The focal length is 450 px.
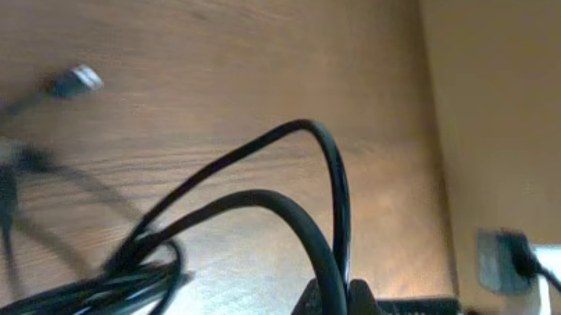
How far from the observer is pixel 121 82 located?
1.186 feet

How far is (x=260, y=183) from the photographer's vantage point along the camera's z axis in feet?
1.576

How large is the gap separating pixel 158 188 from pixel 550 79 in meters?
0.832

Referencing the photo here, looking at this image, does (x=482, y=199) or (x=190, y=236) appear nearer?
(x=190, y=236)

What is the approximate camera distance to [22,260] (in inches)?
11.71

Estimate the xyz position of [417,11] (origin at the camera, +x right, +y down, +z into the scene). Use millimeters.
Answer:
(303, -323, 957)

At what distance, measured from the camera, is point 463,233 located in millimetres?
999

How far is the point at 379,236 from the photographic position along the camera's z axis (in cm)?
70.1

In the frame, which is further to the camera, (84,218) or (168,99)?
(168,99)

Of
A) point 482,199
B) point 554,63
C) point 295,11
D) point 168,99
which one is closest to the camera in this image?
point 168,99

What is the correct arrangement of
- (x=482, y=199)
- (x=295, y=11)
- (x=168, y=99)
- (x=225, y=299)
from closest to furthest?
(x=168, y=99)
(x=225, y=299)
(x=295, y=11)
(x=482, y=199)

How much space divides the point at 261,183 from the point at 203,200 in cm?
8.4

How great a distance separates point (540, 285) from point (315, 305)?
0.276 meters

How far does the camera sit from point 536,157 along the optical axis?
0.889 meters

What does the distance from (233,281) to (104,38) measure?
0.238m

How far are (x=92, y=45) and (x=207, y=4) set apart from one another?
134 mm

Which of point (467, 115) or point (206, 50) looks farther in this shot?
point (467, 115)

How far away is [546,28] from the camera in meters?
0.853

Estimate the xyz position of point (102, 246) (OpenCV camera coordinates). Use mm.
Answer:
(-123, 62, 338)

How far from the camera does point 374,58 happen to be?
0.743 meters

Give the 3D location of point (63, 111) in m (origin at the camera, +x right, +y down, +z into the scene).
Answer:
(-0.144, -0.031, 0.324)

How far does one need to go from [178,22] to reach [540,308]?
1.202 ft

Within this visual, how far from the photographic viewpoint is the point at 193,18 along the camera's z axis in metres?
0.425
